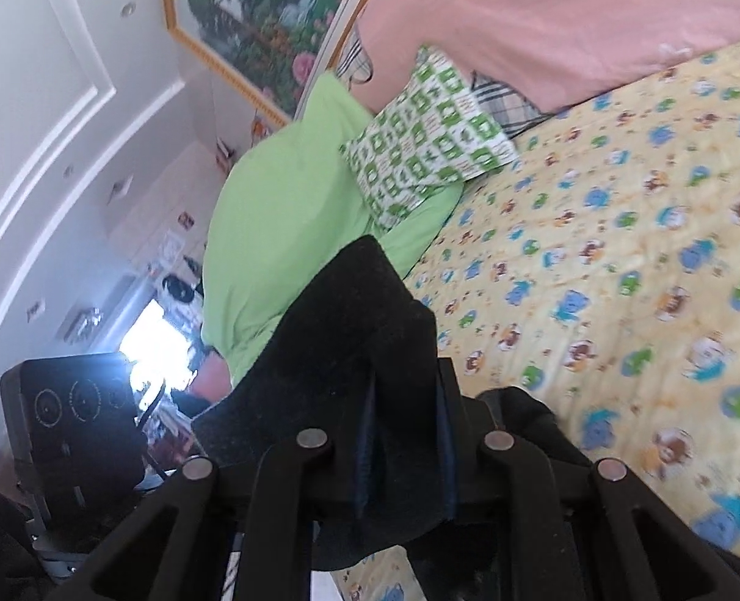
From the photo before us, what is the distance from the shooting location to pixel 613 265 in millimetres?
289

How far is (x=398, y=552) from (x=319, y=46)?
130.5 centimetres

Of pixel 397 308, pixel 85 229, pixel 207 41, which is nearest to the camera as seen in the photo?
pixel 397 308

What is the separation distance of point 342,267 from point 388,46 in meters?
0.66

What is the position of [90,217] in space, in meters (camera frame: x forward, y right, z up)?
(2.263, -2.199, 0.577)

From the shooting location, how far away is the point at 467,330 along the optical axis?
1.428 ft

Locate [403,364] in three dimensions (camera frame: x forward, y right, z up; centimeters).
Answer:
(11.3, 1.0, -2.0)

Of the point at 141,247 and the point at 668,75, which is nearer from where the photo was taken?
the point at 668,75

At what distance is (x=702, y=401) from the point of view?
0.14 meters

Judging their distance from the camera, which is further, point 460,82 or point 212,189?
point 212,189

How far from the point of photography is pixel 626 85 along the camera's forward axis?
1.136 ft

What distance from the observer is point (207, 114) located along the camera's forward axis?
2.29m

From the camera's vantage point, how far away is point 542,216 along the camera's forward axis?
0.42 m

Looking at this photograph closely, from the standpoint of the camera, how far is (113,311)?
12.612 feet

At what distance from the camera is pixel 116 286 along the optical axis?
3.83m

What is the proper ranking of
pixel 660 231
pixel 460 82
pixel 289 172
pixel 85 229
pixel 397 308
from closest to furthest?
pixel 397 308 → pixel 660 231 → pixel 460 82 → pixel 289 172 → pixel 85 229

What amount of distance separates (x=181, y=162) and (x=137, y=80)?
125.1cm

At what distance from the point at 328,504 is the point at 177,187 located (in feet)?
11.29

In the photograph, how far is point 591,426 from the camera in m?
0.21

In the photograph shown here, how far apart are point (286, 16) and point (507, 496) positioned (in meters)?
1.37

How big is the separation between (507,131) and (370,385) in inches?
23.45

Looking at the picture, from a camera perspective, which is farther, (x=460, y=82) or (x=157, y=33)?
(x=157, y=33)

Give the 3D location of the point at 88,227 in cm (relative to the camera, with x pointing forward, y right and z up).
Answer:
(234.6, -228.1, 51.9)
